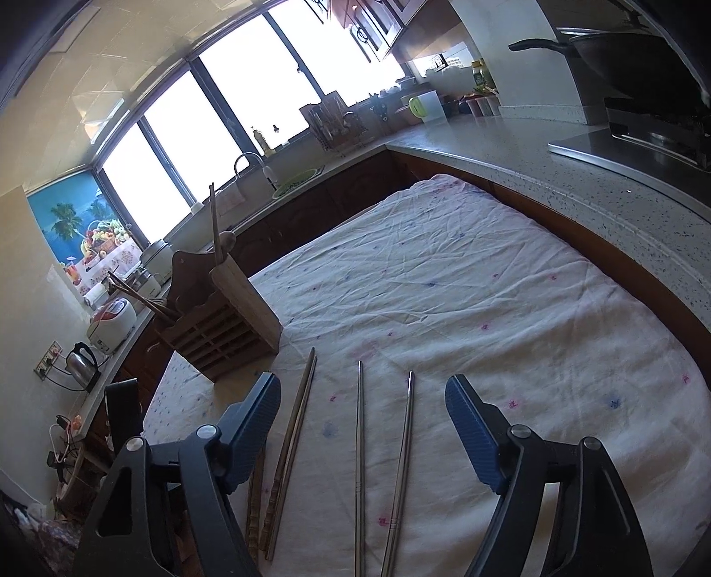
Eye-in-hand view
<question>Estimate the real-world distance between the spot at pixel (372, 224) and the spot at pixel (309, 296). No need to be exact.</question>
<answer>Around 20 centimetres, point to point.</answer>
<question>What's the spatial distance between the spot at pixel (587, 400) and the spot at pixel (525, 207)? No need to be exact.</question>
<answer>About 29 centimetres apart.</answer>
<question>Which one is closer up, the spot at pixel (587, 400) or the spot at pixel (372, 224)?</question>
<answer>The spot at pixel (587, 400) is in front.</answer>
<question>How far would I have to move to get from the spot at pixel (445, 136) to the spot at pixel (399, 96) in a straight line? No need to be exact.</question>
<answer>Best guess: 108 centimetres.</answer>
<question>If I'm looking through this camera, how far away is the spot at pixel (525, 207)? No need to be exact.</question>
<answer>Approximately 32 centimetres.</answer>
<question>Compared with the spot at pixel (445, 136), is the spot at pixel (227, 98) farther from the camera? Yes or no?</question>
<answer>Yes</answer>
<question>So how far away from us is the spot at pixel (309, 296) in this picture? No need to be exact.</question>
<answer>43 centimetres from the camera.</answer>
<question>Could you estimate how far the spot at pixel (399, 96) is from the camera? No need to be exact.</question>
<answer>Approximately 138 centimetres.</answer>
